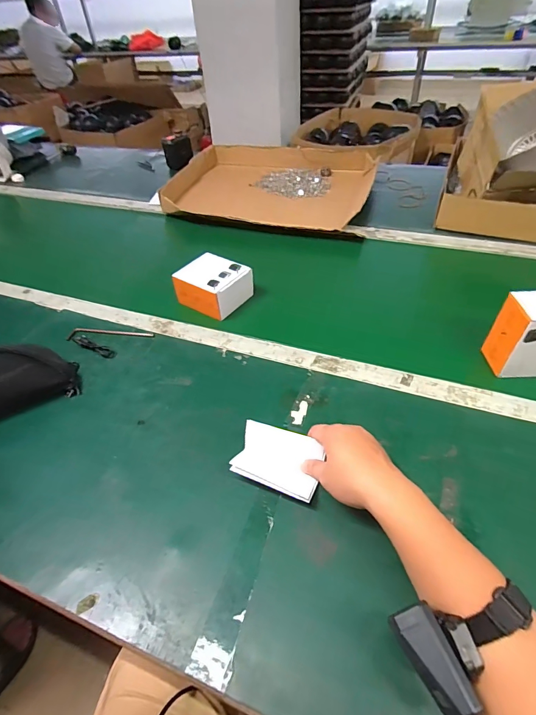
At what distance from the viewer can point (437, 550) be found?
0.33 meters

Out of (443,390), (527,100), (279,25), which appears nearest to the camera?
(443,390)

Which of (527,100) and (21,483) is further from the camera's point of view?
(527,100)

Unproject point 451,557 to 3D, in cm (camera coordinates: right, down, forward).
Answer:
(15.5, 16.9, 32.1)

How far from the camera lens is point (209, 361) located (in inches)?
24.46

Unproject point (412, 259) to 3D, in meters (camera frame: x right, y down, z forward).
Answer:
(0.346, -0.235, 0.912)

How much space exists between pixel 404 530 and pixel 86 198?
3.771ft

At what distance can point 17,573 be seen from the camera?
1.364 feet

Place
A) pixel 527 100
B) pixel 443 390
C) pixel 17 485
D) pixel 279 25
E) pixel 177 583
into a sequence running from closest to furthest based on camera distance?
pixel 177 583 < pixel 17 485 < pixel 443 390 < pixel 527 100 < pixel 279 25

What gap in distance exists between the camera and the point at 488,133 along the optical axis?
77.0 centimetres

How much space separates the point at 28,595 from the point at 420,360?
3.123 ft

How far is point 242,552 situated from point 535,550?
311 mm

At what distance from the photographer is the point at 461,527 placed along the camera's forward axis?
42.0 centimetres

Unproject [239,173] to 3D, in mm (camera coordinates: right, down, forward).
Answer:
(-87, -562, 1162)

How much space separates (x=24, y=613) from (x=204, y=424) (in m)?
0.95

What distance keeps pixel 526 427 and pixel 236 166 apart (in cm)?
106.8

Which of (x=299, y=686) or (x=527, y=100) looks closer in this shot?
(x=299, y=686)

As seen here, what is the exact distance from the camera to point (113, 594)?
392mm

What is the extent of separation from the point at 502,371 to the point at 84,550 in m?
0.59

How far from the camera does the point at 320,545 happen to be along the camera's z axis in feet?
1.33

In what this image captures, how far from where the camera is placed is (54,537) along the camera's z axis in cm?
44.1

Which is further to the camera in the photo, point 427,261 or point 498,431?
point 427,261

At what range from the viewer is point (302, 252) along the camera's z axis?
95.1cm
